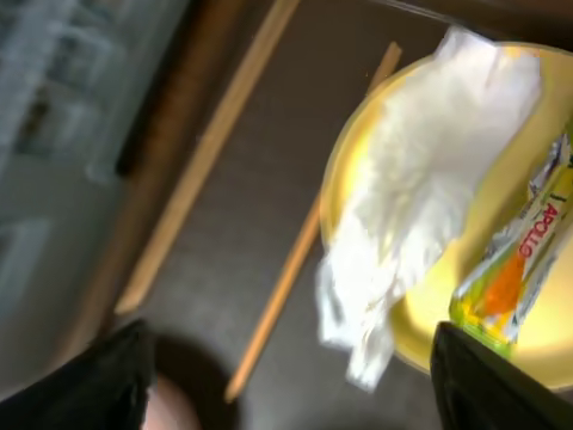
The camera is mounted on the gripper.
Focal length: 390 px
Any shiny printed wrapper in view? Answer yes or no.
yes
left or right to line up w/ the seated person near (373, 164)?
I don't see the seated person anywhere in the frame.
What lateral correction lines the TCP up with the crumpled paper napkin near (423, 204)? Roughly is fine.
I'd say 0.07 metres right.
